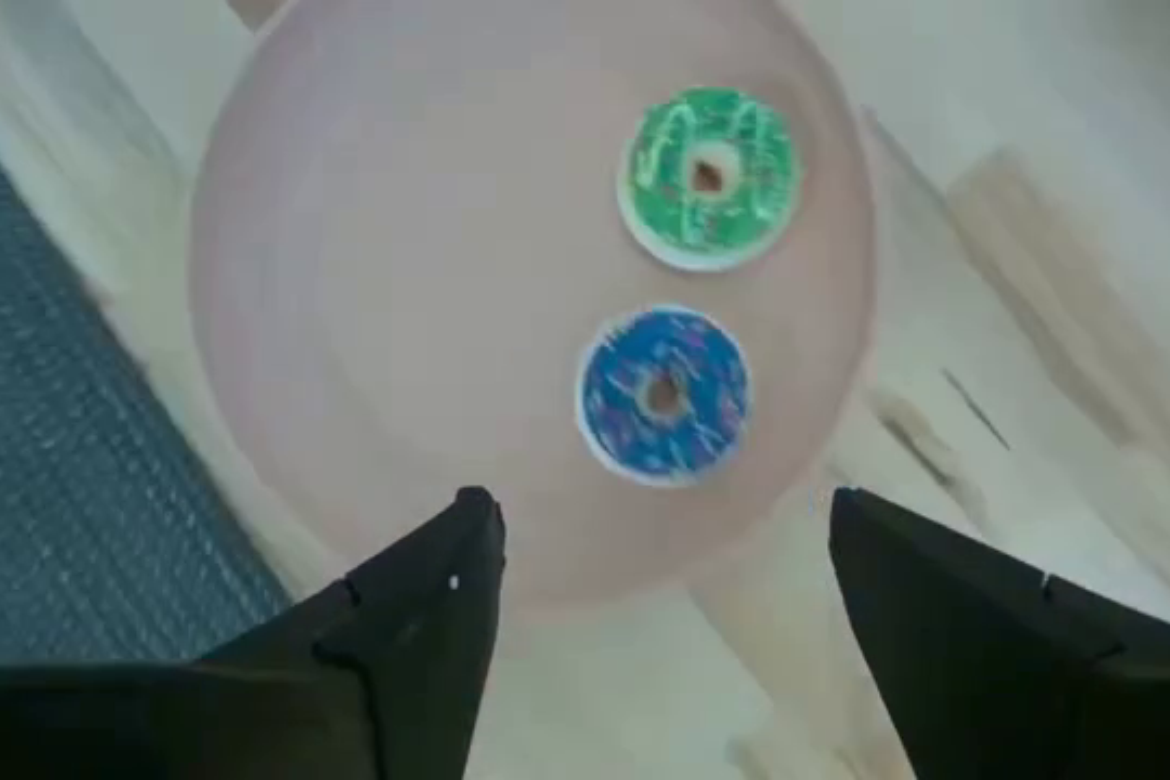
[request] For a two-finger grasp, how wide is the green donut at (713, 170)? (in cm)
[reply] The real width of the green donut at (713, 170) is roughly 4.8 centimeters.
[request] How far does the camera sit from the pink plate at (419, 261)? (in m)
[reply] The camera sees the pink plate at (419, 261) at a depth of 0.213 meters.
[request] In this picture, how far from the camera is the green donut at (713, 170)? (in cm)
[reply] The distance from the camera to the green donut at (713, 170) is 18.8 centimeters.
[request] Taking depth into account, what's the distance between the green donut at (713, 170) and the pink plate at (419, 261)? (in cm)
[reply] As the crow flies, the green donut at (713, 170) to the pink plate at (419, 261) is 9.1 centimeters.
